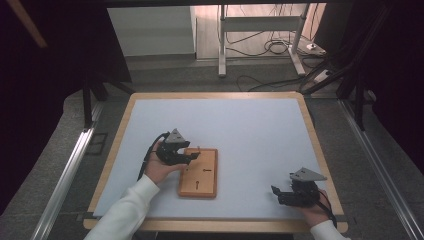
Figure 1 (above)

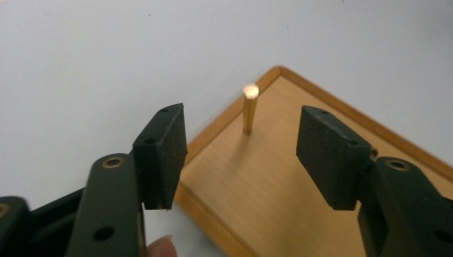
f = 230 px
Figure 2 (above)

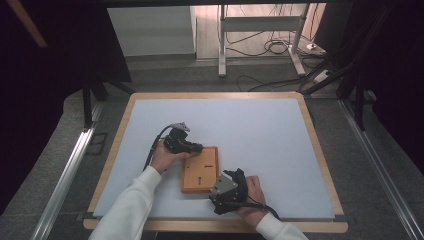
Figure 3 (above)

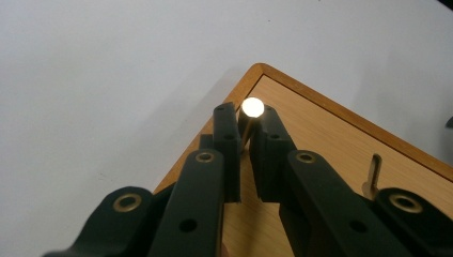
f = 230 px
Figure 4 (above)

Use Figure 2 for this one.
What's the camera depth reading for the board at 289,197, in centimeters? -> ~14.3 cm
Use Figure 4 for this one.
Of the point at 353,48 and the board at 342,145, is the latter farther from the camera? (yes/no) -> no
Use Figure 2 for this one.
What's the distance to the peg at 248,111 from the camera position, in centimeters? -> ~13.3 cm
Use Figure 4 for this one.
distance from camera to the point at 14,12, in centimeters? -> ~13.6 cm
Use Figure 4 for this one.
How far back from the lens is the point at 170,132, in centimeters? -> ~13.1 cm
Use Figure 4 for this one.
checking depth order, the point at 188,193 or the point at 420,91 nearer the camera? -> the point at 188,193
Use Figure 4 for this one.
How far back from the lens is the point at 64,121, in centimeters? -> ~11.7 cm
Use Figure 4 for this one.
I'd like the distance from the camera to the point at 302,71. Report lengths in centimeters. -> ~18.1 cm
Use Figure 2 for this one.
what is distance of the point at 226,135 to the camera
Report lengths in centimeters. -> ~16.6 cm
